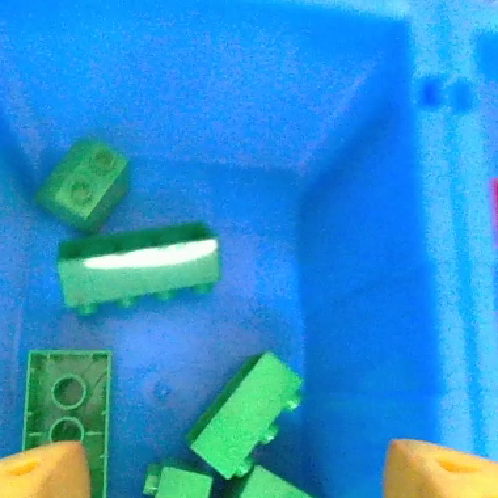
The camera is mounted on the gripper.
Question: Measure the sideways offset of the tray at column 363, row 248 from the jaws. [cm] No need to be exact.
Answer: right: 5 centimeters

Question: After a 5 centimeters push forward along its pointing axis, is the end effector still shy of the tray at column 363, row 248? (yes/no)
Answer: yes

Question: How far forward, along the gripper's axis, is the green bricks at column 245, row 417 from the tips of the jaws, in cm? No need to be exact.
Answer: 9 centimeters

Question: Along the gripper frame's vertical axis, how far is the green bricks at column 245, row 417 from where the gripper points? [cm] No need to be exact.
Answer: down: 6 centimeters

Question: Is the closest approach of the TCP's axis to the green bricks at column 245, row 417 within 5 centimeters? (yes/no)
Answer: no

